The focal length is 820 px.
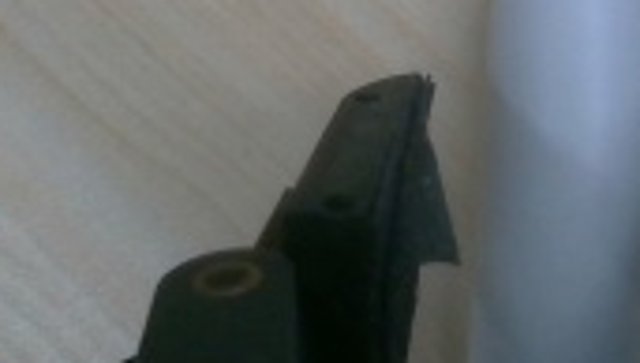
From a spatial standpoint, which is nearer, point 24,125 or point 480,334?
point 480,334

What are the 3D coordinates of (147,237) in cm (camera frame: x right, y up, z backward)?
(-2.6, -0.8, -13.9)

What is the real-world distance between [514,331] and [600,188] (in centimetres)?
2.3

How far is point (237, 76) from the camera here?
5.29 inches

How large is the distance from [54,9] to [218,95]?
0.096 feet

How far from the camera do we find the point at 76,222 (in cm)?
14.1

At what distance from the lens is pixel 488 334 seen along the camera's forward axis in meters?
0.115

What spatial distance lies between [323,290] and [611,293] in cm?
4.7

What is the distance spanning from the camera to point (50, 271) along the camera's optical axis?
0.142m

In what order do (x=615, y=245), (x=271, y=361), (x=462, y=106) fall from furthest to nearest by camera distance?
(x=462, y=106) > (x=615, y=245) > (x=271, y=361)

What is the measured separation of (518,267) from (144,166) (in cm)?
6.2

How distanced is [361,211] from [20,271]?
0.287 ft

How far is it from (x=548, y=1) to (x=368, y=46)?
3.3cm

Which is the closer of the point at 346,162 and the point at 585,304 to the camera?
the point at 346,162

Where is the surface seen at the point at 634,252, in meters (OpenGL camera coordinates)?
(0.037, -0.009, -0.094)

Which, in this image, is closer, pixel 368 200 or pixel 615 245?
pixel 368 200

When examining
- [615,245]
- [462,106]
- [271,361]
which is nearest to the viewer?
[271,361]

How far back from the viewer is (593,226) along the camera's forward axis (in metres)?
0.106

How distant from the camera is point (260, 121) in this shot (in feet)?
0.441

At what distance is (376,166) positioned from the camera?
79 mm

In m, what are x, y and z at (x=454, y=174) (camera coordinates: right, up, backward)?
(0.022, 0.001, -0.130)

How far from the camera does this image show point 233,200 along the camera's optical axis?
0.136 meters

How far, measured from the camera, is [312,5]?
0.131 meters
